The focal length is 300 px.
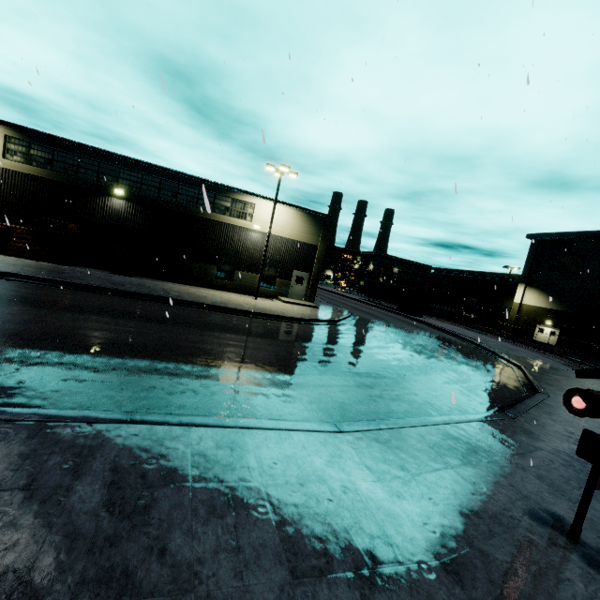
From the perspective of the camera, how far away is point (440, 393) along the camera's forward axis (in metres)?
10.5

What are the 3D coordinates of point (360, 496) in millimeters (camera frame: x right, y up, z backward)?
(836, -2716, -4148)

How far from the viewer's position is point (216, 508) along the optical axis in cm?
342

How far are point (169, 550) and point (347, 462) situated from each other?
2854 mm

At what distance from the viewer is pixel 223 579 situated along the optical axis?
2.69m

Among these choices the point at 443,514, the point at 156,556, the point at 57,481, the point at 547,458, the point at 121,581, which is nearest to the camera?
the point at 121,581

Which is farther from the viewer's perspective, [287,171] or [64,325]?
[287,171]

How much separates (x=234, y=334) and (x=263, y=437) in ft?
24.6

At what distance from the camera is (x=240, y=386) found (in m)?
7.39

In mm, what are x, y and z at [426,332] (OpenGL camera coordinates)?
(11388, -2921, -27094)

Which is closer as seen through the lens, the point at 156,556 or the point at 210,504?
the point at 156,556

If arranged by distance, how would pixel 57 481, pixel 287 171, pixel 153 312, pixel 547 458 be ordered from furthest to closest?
pixel 287 171 > pixel 153 312 > pixel 547 458 > pixel 57 481

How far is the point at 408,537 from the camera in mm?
3635

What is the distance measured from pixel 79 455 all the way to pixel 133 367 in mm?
3618

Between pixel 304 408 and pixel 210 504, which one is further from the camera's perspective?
pixel 304 408

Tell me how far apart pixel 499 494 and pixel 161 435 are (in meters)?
5.47

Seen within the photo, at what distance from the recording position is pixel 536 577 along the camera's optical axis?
347 cm

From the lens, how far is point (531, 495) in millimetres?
5090

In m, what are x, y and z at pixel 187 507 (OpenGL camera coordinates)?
(-1.25, -2.32, -3.35)

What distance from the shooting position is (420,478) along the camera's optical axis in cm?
487

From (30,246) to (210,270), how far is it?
10.8 metres

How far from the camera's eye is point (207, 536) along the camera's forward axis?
306 cm

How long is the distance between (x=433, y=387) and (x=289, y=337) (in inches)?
244
